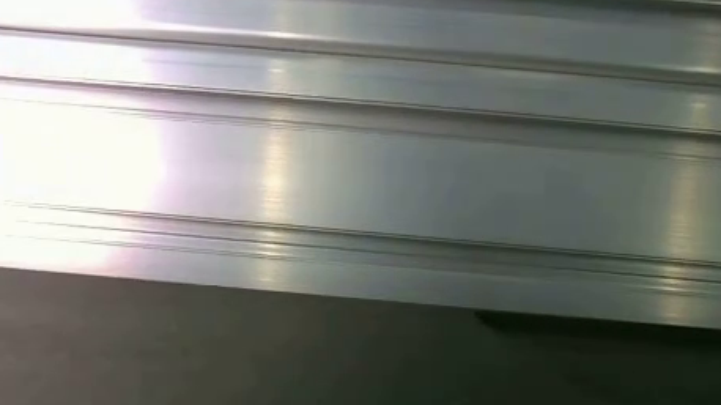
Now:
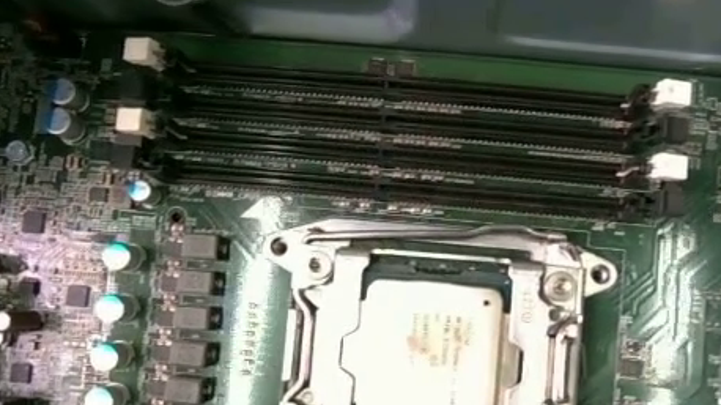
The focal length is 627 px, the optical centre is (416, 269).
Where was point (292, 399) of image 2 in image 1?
out of view
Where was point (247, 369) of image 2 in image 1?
out of view
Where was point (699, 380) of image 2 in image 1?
out of view
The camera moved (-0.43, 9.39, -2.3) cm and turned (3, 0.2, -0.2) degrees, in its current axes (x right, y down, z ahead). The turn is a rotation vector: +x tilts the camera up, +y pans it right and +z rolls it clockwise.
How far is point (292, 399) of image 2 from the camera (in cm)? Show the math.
In image 1: out of view, so can't triangulate
Depth by eye: about 17.7 cm
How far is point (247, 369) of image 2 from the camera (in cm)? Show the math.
In image 1: out of view, so can't triangulate
Depth by eye: about 18.1 cm
